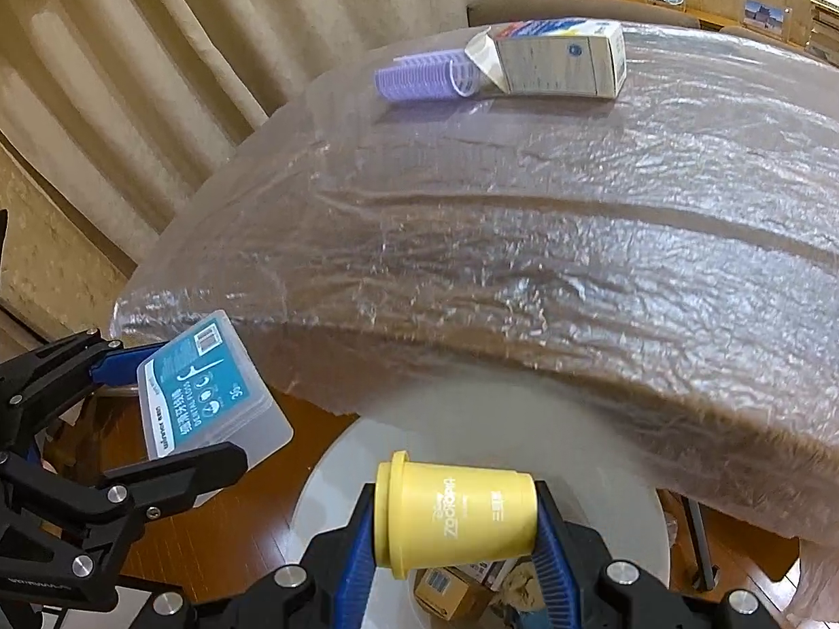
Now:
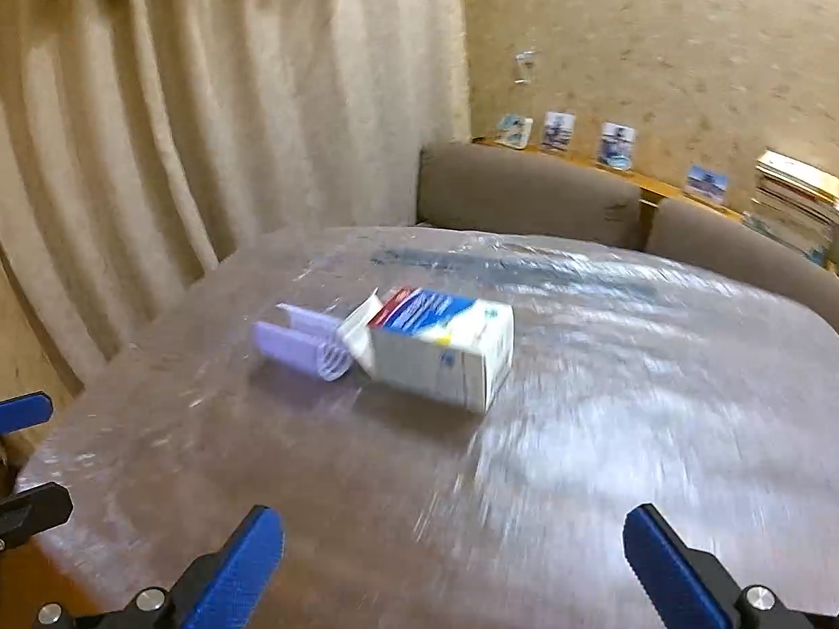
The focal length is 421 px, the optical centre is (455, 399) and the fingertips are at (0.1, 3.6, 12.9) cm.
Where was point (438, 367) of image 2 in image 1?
[566, 62]
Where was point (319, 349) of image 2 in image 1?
[449, 67]
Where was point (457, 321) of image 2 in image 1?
[576, 27]
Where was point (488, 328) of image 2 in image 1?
[605, 28]
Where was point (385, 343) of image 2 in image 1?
[513, 50]
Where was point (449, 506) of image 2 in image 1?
[606, 146]
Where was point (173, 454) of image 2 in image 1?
[304, 187]
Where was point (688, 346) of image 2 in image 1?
[778, 81]
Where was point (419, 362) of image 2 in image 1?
[548, 61]
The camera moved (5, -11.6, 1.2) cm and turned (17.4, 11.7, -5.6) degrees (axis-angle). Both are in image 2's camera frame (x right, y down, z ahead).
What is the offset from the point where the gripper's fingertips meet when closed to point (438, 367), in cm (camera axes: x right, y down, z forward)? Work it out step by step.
Same point in image 1: (566, 62)
Lens distortion: too large to triangulate
Depth: about 24.6 cm
Right of the camera = (x - centre x) * depth / focal length = (438 - 455) * 24.6 / 421 = -1.0 cm
Down from the camera = (y - centre y) * depth / focal length = (367 - 399) * 24.6 / 421 = -1.9 cm
Offset = (right, down, depth) - fingertips = (-1.0, -1.9, 24.6) - (0.1, 3.6, 12.9) = (-1.1, -5.5, 11.7) cm
Would closing now pinch that exact spot? no
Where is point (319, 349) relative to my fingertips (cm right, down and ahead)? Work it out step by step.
Same point in image 1: (449, 67)
Lens distortion: too large to triangulate
Depth: about 26.3 cm
Right of the camera: about -8.9 cm
Down from the camera: about -3.3 cm
Offset = (right, down, depth) - fingertips = (-8.9, -3.3, 26.3) - (0.1, 3.6, 12.9) = (-9.0, -6.9, 13.4) cm
Would closing now pinch that exact spot? no
